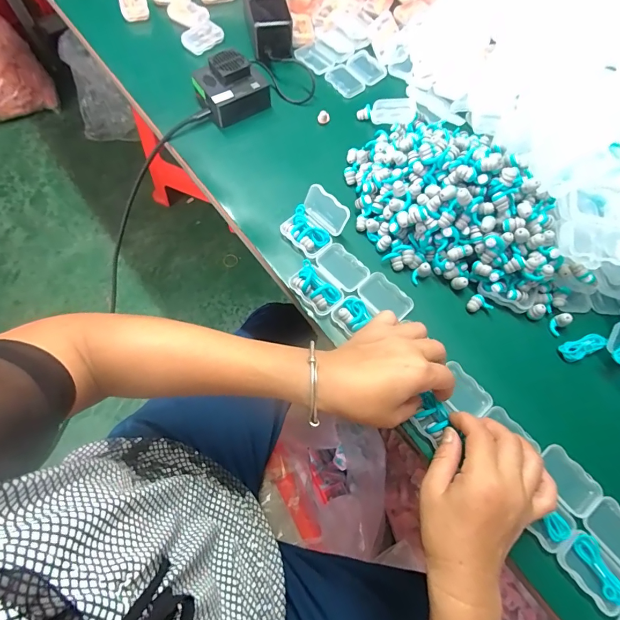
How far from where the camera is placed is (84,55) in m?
1.44

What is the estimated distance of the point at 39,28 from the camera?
153.3 cm

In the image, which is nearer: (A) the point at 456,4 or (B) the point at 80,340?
(B) the point at 80,340

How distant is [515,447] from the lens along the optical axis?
296mm

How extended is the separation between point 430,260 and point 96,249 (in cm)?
118.4

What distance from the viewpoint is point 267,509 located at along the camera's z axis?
1.701ft

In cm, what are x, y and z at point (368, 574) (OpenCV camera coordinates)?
(7.6, 34.5, 49.1)

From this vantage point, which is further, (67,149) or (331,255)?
(67,149)

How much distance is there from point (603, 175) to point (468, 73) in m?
0.24

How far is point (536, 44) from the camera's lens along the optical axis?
53.4 centimetres

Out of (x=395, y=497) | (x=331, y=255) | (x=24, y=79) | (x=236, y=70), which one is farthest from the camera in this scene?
(x=24, y=79)

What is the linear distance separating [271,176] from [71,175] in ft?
4.08

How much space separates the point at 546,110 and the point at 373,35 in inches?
10.18

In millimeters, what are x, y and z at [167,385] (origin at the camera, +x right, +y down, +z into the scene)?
(-112, 60, 297)

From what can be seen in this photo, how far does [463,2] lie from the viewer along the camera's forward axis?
577mm

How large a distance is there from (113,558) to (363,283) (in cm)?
31.0

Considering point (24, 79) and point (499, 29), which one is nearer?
point (499, 29)

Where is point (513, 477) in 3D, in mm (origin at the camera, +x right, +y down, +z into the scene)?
(151, 124, 280)

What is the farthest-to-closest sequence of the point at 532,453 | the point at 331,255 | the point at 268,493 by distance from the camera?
the point at 268,493
the point at 331,255
the point at 532,453

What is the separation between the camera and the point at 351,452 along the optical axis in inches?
34.19

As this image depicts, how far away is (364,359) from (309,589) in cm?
32.8

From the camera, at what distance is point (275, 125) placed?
501 mm

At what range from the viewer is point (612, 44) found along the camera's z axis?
1.682 ft
